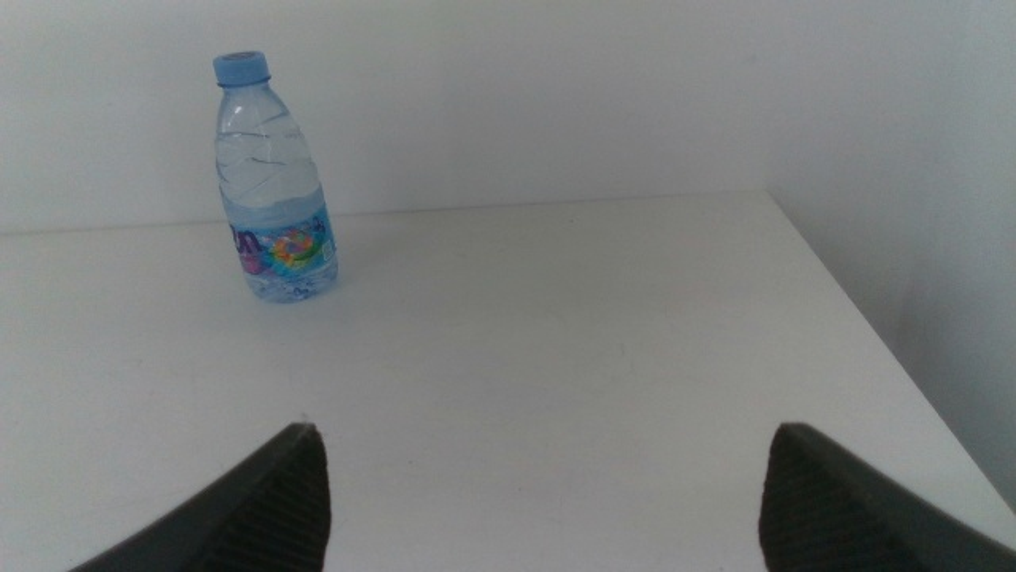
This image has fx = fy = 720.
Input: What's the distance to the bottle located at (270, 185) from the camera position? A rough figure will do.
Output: It's roughly 48 cm from the lens.
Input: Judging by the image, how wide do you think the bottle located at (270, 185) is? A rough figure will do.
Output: Roughly 6 cm.
